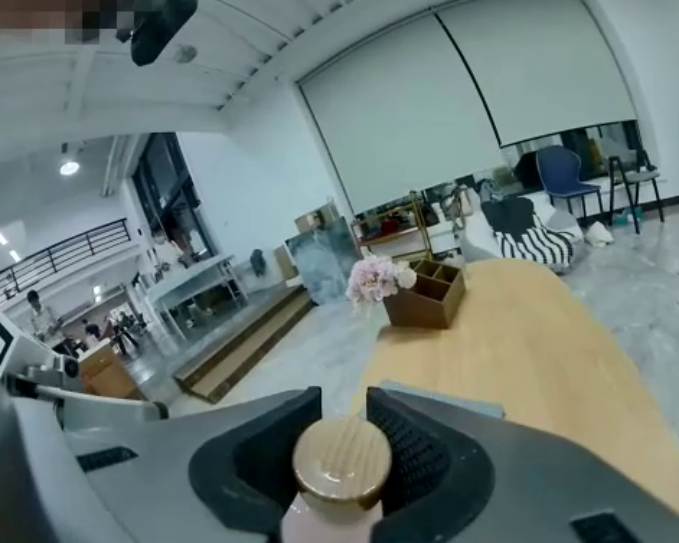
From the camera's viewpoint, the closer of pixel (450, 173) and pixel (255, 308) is pixel (450, 173).
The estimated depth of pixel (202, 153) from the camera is 3.1 m.
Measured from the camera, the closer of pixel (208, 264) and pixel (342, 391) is pixel (342, 391).
